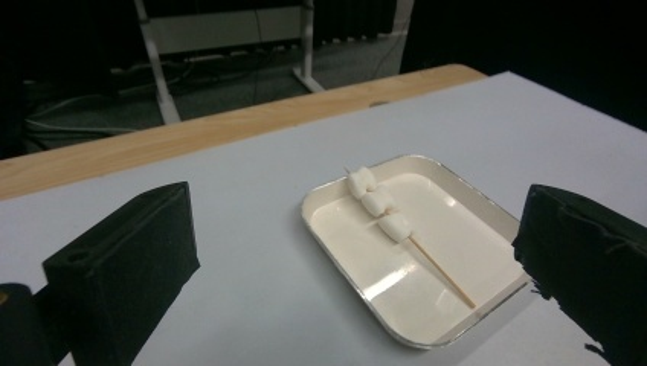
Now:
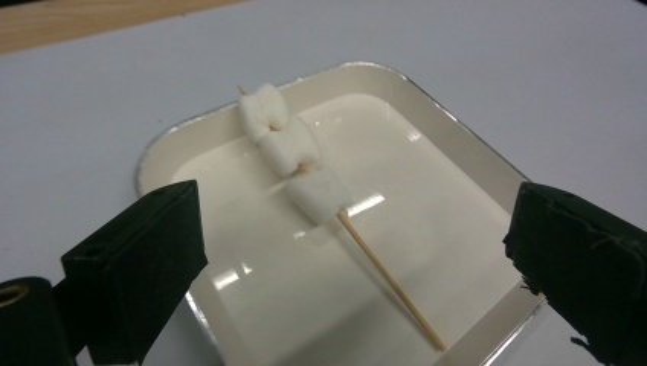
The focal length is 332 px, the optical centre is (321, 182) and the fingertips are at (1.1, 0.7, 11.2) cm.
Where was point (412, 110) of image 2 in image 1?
[445, 183]
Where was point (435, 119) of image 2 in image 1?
[460, 188]
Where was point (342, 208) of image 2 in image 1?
[412, 233]
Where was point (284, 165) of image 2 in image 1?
[378, 209]
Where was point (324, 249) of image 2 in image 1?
[401, 256]
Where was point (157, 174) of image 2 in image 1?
[307, 214]
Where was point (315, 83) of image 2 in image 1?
[387, 166]
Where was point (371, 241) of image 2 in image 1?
[429, 251]
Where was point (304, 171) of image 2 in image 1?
[387, 213]
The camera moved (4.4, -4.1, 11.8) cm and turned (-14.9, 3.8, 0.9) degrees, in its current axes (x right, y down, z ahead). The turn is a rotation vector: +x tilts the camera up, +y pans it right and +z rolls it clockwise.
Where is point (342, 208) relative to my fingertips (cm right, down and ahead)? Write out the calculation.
Match in image 1: (412, 233)
Lens distortion: small
Without the rotation = (412, 233) rotated by (14.9, -3.8, -0.9) degrees = (388, 145)
Parallax in y = 145 − 208 = -63 px
Pixels from centre = 145 − 182 = -37 px
Depth = (focal length × move down − pixels from centre × move ahead) ÷ parallax = (332 × (-4.1) − (-37) × 11.8) ÷ (-63) = (-1361.2 − (-436.6)) ÷ (-63) = -924.6 ÷ (-63) = 14.7 cm
Right of the camera = (x − centre x) × depth ÷ focal length = (342 − 321) × 14.7 ÷ 332 = 0.9 cm
Down from the camera = (y − centre y) × depth ÷ focal length = (208 − 182) × 14.7 ÷ 332 = 1.2 cm
From the fingertips = (right, down, depth) − fingertips = (0.9, 1.2, 14.7) − (1.1, 0.7, 11.2) = (-0.2, 0.5, 3.5) cm
Between the fingers? no
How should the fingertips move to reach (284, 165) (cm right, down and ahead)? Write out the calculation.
Match in image 1: (378, 209)
Lens distortion: small
Without the rotation = (378, 209) rotated by (14.9, -3.8, -0.9) degrees = (356, 121)
Parallax in x = 356 − 284 = 72 px
Pixels from centre = 356 − 321 = 35 px
Depth = (focal length × move right − pixels from centre × move ahead) ÷ parallax = (332 × 4.4 − 35 × 11.8) ÷ 72 = (1460.8 − 413) ÷ 72 = 1047.8 ÷ 72 = 14.6 cm
Right of the camera = (x − centre x) × depth ÷ focal length = (284 − 321) × 14.6 ÷ 332 = -1.6 cm
Down from the camera = (y − centre y) × depth ÷ focal length = (165 − 182) × 14.6 ÷ 332 = -0.7 cm
From the fingertips = (right, down, depth) − fingertips = (-1.6, -0.7, 14.6) − (1.1, 0.7, 11.2) = (-2.7, -1.4, 3.4) cm
Between the fingers? no
